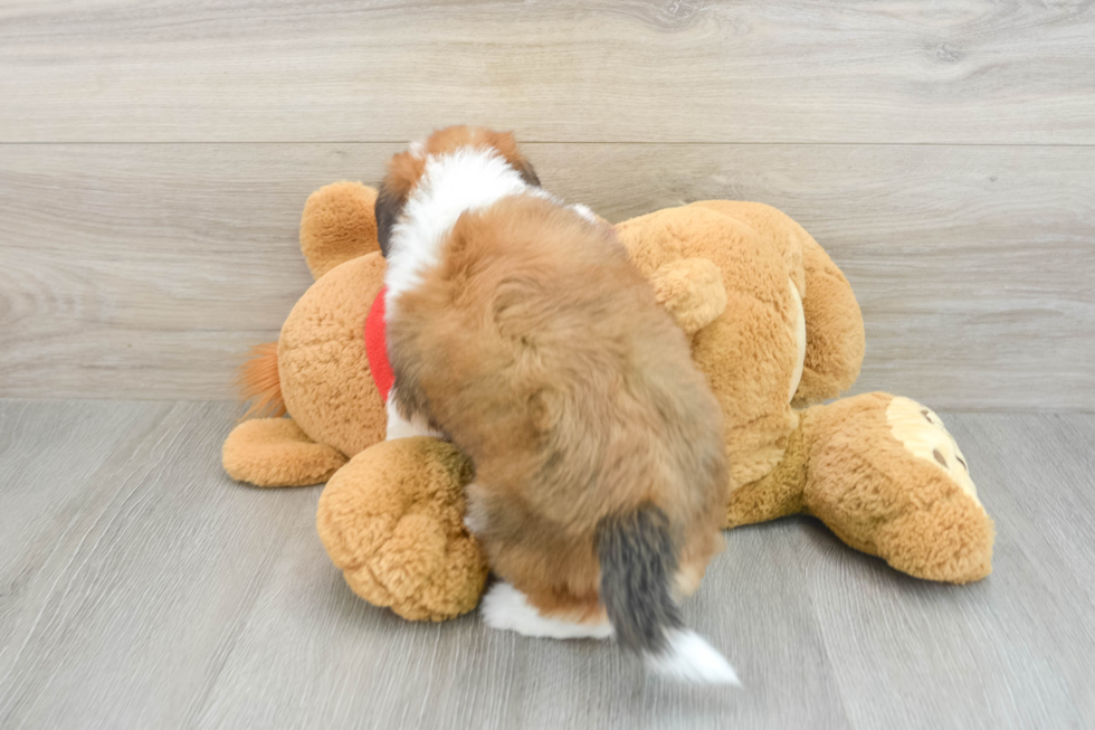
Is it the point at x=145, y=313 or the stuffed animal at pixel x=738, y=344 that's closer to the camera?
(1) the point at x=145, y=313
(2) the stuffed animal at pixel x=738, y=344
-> (2) the stuffed animal at pixel x=738, y=344
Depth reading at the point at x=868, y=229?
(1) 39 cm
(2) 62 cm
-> (2) 62 cm
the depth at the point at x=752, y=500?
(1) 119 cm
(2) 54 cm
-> (2) 54 cm
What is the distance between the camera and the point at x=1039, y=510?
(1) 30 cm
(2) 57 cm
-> (2) 57 cm
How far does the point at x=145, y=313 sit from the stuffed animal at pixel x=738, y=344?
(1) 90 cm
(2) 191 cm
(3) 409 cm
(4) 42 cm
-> (4) 42 cm
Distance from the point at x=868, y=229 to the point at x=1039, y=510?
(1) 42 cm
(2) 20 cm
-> (2) 20 cm
